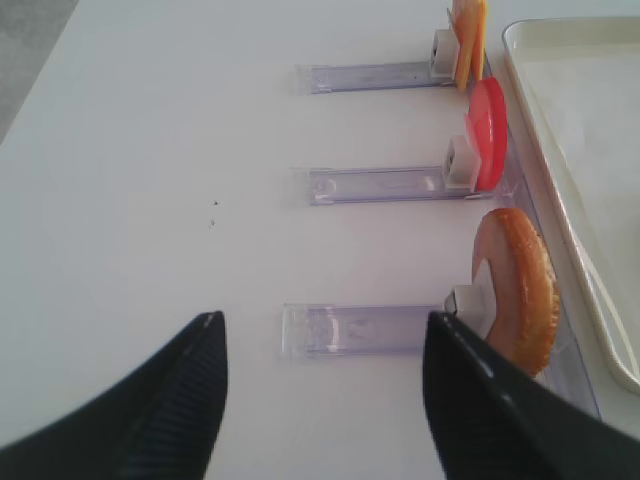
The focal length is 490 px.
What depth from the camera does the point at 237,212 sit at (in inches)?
15.59

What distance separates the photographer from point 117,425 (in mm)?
68

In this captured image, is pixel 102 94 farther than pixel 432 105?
Yes

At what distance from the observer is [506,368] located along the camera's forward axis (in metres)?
0.09

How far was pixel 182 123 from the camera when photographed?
464 mm

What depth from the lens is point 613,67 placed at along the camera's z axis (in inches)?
18.23

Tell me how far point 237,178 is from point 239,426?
0.20 metres

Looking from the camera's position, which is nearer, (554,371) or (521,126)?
(554,371)

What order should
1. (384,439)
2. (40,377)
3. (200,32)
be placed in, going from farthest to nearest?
(200,32)
(40,377)
(384,439)

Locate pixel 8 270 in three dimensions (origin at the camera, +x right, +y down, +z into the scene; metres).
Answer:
(-0.239, 0.040, 0.378)

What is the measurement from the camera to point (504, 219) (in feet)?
0.88

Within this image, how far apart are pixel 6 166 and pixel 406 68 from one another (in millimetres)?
385

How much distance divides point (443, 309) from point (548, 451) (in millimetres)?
274

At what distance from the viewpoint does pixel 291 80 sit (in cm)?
49.0

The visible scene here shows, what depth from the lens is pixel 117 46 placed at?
54.9cm

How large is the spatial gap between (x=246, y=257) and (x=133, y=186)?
0.423ft

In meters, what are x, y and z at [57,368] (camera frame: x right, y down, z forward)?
(-0.175, 0.100, 0.328)

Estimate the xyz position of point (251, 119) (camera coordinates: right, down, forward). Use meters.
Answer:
(-0.066, -0.093, 0.461)

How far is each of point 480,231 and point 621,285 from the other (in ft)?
0.39

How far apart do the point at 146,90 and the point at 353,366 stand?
13.78 inches

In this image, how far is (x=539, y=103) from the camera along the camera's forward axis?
0.45 metres

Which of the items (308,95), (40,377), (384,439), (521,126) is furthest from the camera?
(308,95)

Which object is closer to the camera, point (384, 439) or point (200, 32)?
point (384, 439)
